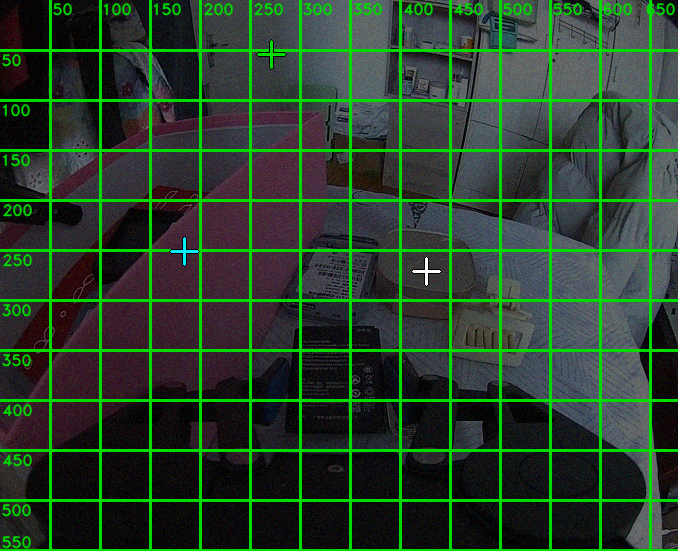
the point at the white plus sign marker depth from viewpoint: 20.9 centimeters
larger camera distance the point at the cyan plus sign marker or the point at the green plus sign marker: The point at the green plus sign marker
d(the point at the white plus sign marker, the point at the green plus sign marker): 224.2 centimeters
